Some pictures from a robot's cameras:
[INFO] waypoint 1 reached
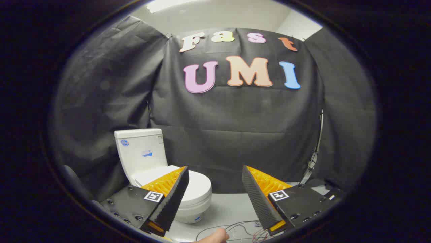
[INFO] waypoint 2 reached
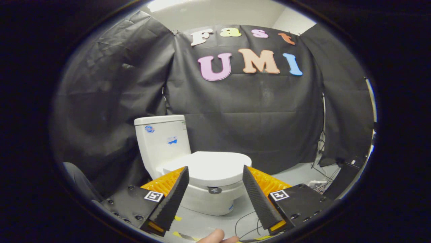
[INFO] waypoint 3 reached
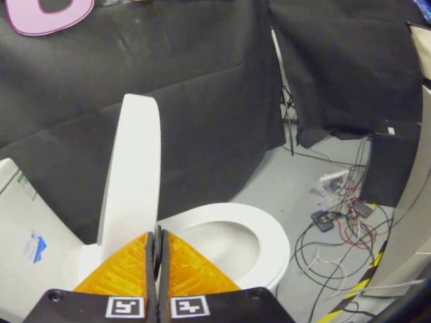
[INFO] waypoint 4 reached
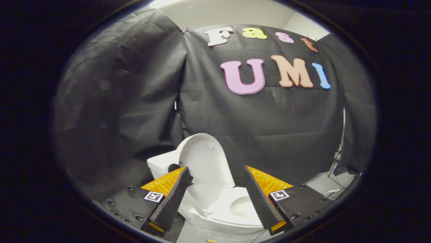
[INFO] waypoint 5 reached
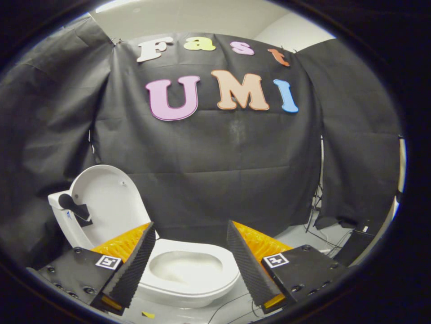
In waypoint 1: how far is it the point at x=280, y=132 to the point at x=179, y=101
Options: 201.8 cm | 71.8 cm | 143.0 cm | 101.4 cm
71.8 cm
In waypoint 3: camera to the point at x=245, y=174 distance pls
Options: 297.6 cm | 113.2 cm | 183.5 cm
113.2 cm
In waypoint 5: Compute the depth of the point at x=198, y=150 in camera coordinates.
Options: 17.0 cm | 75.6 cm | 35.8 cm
75.6 cm
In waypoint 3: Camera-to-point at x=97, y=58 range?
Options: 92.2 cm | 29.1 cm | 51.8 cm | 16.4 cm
51.8 cm
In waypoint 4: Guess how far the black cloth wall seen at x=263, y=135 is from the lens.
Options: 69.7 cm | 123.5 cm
69.7 cm
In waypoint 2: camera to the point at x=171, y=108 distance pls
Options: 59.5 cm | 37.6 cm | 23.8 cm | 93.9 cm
93.9 cm
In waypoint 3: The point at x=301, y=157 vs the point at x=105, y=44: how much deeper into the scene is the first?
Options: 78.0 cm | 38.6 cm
78.0 cm
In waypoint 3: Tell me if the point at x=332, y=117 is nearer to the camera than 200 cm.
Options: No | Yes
Yes
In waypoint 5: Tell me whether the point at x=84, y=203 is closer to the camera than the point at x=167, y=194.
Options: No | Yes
Yes
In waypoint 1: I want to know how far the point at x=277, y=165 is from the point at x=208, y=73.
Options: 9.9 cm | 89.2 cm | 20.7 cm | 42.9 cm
89.2 cm
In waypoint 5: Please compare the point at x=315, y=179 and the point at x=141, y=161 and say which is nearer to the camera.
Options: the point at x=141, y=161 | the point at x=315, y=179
the point at x=141, y=161
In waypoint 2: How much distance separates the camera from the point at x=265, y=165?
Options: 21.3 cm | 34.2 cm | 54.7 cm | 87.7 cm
87.7 cm
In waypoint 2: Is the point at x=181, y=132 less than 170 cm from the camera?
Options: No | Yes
Yes
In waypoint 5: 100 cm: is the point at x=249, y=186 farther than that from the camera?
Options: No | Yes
No
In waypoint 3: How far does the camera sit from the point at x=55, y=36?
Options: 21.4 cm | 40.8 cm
40.8 cm
